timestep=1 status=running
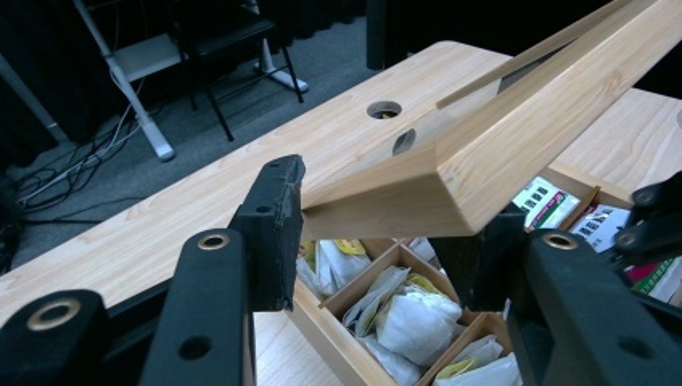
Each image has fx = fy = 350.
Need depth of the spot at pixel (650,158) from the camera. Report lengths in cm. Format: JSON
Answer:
{"estimate_cm": 37.5}
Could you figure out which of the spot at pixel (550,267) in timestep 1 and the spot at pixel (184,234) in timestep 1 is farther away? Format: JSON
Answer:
{"estimate": "spot at pixel (184,234) in timestep 1"}
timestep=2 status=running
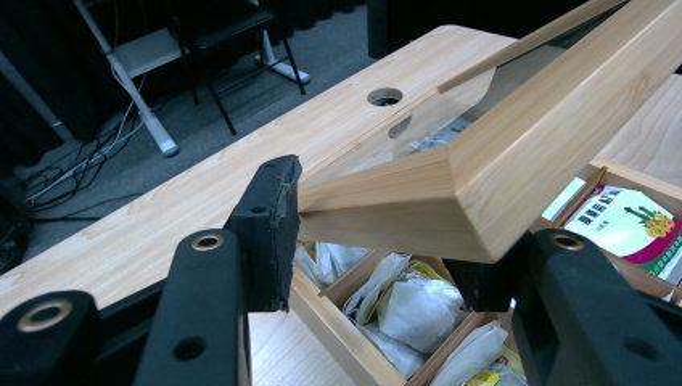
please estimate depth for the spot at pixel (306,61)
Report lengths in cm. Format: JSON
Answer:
{"estimate_cm": 212.1}
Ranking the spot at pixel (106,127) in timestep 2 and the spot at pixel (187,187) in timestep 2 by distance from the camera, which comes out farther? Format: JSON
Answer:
{"estimate": "spot at pixel (106,127) in timestep 2"}
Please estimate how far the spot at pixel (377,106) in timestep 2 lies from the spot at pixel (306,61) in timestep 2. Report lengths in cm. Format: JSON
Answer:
{"estimate_cm": 179.7}
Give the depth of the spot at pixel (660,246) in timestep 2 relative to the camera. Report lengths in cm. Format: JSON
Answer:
{"estimate_cm": 21.5}
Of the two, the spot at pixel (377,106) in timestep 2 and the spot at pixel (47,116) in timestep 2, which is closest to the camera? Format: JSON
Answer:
{"estimate": "spot at pixel (377,106) in timestep 2"}
